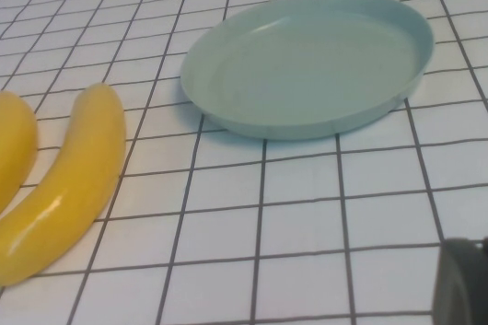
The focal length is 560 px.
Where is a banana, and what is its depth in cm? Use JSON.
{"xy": [50, 221], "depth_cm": 34.0}
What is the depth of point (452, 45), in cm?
47.7
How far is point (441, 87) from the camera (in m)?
0.43
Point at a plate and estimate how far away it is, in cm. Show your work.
Location: (318, 64)
Endpoints: (182, 86), (433, 47)
Span in the image = sqrt((433 - 182)**2 + (86 - 47)**2) = 254 px
Real span ~ 20.6 cm
Depth = focal length * real span / span in the image = 560 * 20.6 / 254 = 45.4 cm
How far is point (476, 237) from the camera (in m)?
0.31
